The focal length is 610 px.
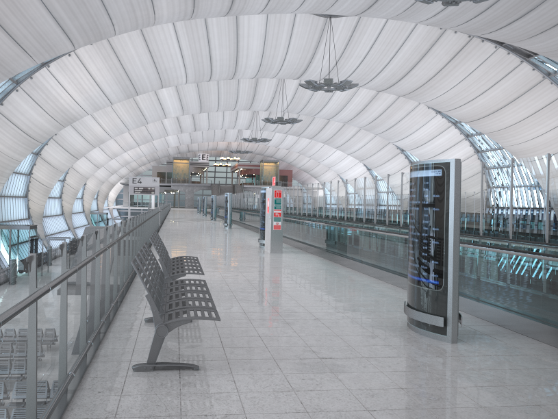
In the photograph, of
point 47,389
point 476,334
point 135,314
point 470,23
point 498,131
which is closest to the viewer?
point 47,389

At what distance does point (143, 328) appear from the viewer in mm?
6533

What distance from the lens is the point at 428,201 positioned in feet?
21.3

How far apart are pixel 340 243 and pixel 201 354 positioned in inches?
364

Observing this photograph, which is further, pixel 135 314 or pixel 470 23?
pixel 470 23

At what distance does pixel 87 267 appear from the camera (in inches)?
223

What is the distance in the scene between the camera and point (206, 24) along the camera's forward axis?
1609 inches

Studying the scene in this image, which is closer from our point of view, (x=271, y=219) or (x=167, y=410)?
(x=167, y=410)

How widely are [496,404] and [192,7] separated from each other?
28.4m

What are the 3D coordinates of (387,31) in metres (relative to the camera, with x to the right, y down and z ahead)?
(7.73, -12.67, 43.04)

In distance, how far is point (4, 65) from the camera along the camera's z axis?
27721mm

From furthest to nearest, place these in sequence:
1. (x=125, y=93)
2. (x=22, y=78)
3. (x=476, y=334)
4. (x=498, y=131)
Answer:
1. (x=498, y=131)
2. (x=125, y=93)
3. (x=22, y=78)
4. (x=476, y=334)

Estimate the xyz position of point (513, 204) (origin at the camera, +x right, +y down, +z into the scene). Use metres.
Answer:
(3.81, -0.08, 9.94)

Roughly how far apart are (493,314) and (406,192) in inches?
289

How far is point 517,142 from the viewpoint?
5199cm

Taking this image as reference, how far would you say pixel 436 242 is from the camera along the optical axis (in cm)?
639

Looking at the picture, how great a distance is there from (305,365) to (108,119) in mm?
59158

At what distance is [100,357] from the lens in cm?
530

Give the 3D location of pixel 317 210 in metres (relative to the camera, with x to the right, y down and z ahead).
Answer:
(1.47, 0.04, 23.34)

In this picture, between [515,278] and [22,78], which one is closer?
[515,278]

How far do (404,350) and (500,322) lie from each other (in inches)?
76.0

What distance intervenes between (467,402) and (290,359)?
1.65 metres

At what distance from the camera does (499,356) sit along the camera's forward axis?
18.9 ft
